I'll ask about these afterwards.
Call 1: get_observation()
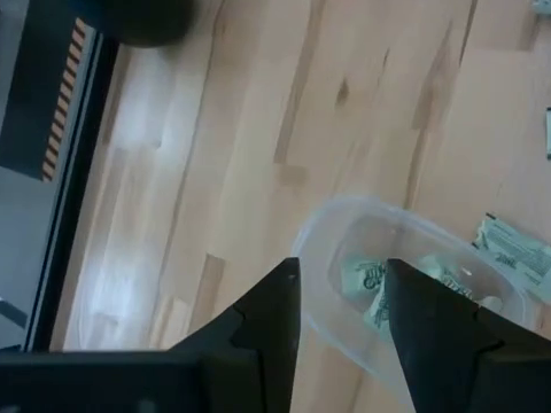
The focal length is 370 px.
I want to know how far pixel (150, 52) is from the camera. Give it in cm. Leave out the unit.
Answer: 40.3
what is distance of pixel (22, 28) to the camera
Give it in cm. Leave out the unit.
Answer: 213.2
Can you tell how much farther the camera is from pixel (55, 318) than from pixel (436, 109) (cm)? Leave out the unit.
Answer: 18.4
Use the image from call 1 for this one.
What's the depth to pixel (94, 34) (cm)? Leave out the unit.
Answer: 41.8
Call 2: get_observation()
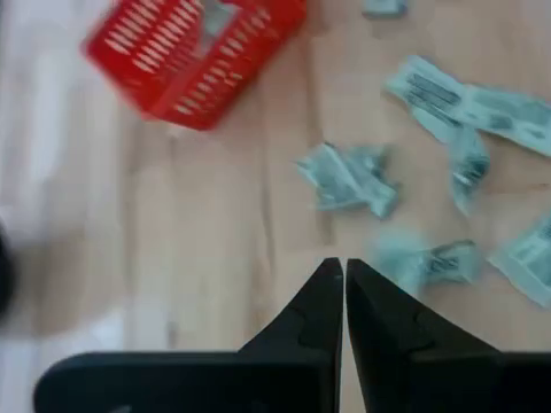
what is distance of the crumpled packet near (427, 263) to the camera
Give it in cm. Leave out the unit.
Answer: 19.5
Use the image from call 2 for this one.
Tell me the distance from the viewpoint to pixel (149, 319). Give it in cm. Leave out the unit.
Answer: 27.7
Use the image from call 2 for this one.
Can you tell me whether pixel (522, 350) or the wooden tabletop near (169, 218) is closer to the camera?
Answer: pixel (522, 350)
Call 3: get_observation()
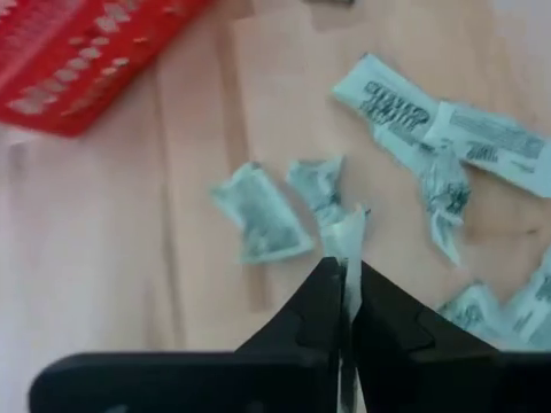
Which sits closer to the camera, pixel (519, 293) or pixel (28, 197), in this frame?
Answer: pixel (519, 293)
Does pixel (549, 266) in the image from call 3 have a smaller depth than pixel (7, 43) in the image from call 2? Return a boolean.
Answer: True
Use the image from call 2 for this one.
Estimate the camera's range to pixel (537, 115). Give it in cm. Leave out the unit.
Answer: 18.8
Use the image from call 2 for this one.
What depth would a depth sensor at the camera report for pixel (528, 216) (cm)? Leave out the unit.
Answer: 18.2
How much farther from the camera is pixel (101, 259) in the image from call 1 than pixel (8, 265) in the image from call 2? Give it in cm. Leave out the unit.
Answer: 6.5
